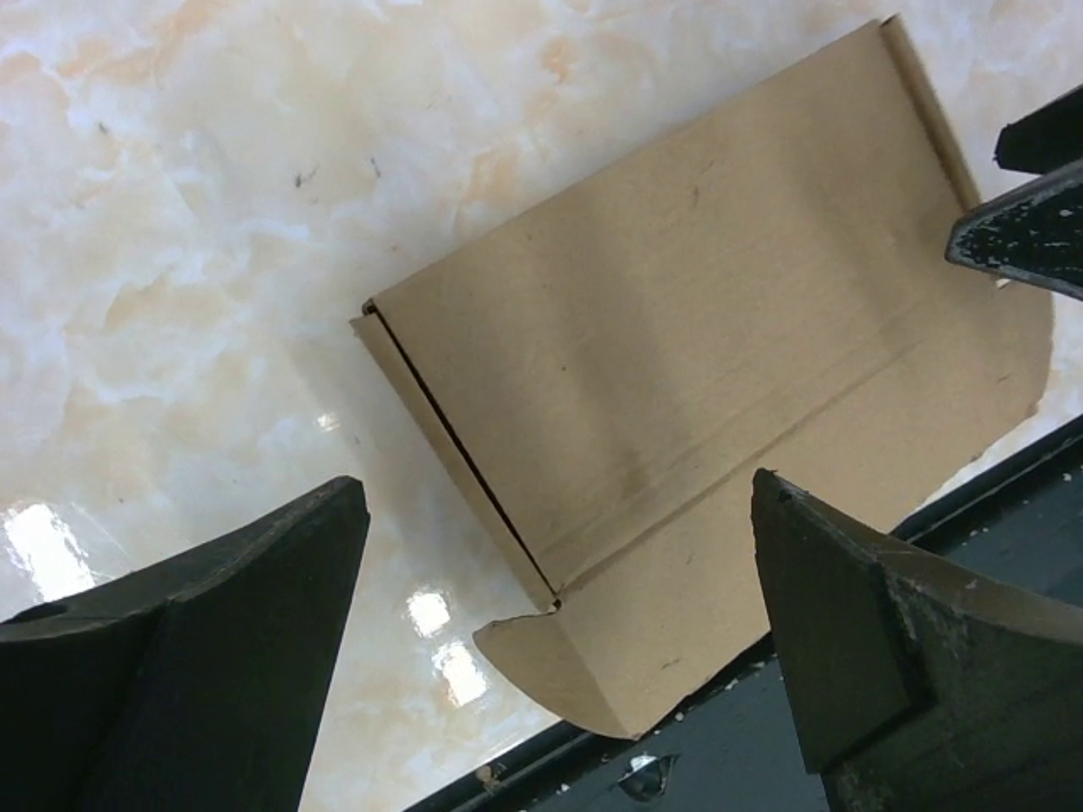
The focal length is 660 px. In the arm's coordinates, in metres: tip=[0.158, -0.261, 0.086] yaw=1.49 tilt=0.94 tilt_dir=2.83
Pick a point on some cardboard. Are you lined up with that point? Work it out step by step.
Cardboard: pixel (738, 303)
Going straight down, the gripper lands at: (531, 484)
Error right in the picture ≈ 0.059 m
Error up in the picture ≈ 0.049 m
Picture right, in the arm's axes = (cos(yaw), sin(yaw)) = (cos(1.49), sin(1.49)) = (0.081, 0.997)
Picture up, in the arm's axes = (-sin(yaw), cos(yaw)) = (-0.997, 0.081)
Move = error right * picture right + error up * picture up = 0.059 * (0.081, 0.997) + 0.049 * (-0.997, 0.081) = (-0.044, 0.063) m
New position = tip + move = (0.158, -0.261) + (-0.044, 0.063) = (0.114, -0.198) m
Length of the move = sqrt((-0.044)^2 + 0.063^2) = 0.077 m
Lined up (within 0.02 m)? 0.077 >= 0.02, so no
